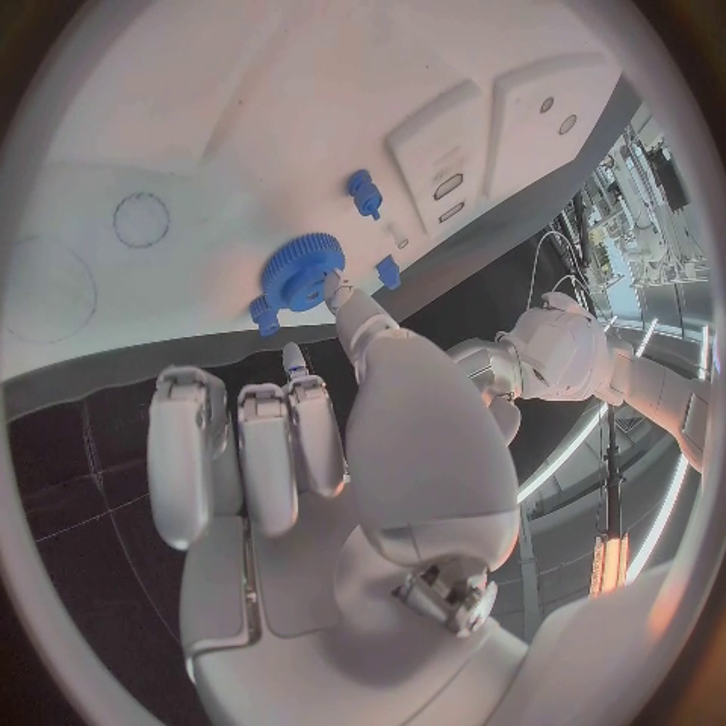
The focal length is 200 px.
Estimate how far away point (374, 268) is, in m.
0.21
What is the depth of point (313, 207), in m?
0.10
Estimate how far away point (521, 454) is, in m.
0.94
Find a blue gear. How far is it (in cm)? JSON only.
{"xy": [294, 279], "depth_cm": 12.3}
